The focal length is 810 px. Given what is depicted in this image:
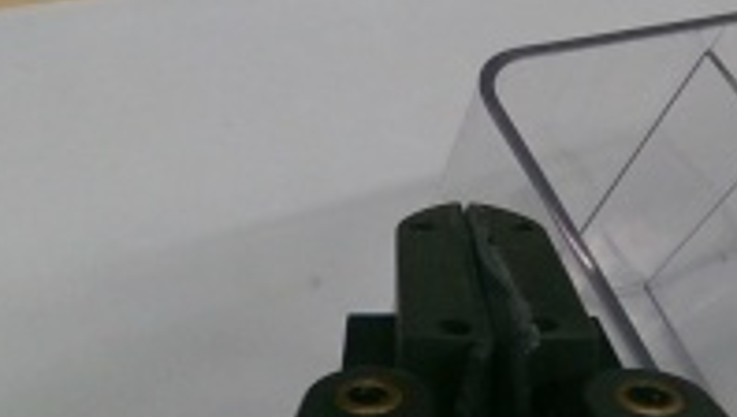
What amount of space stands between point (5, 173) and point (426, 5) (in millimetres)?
136

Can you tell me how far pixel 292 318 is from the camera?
0.192 metres

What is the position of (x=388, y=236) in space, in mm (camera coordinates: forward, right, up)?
(211, 6, -8)

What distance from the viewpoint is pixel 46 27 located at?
234mm

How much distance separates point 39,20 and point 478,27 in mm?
130

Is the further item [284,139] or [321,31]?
[321,31]

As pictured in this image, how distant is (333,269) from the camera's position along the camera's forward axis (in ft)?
0.662

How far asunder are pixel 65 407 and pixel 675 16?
23.3 cm

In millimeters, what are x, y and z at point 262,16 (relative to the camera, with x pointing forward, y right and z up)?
(250, -31, 57)

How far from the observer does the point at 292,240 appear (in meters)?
0.205

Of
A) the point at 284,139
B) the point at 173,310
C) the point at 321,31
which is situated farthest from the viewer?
the point at 321,31

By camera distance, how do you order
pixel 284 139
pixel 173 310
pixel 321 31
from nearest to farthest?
pixel 173 310 → pixel 284 139 → pixel 321 31

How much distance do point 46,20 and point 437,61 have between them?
0.113 m

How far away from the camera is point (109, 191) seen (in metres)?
0.205

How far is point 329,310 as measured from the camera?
19.5 cm

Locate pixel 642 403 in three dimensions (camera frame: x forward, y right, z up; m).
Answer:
(0.074, 0.026, -0.018)

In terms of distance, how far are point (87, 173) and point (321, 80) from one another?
0.071 meters

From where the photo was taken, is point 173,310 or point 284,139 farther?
point 284,139

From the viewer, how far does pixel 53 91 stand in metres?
0.221

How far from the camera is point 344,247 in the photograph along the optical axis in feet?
0.677

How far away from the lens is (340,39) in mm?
250

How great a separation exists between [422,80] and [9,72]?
114 mm

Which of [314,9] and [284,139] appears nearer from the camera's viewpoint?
[284,139]
